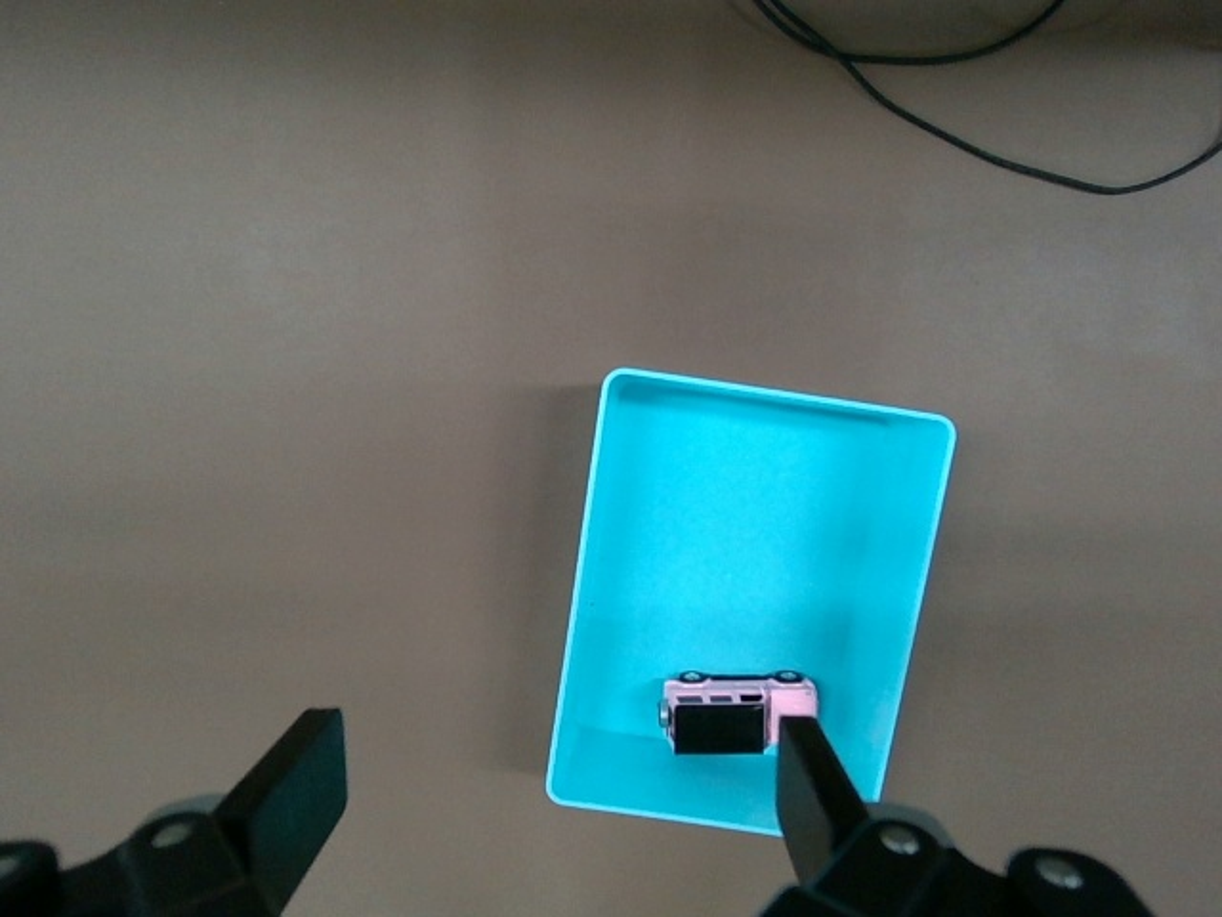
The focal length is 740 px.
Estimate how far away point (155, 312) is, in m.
0.601
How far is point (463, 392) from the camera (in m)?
0.599
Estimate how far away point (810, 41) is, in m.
0.556
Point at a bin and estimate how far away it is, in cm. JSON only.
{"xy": [629, 574], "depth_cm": 60.7}
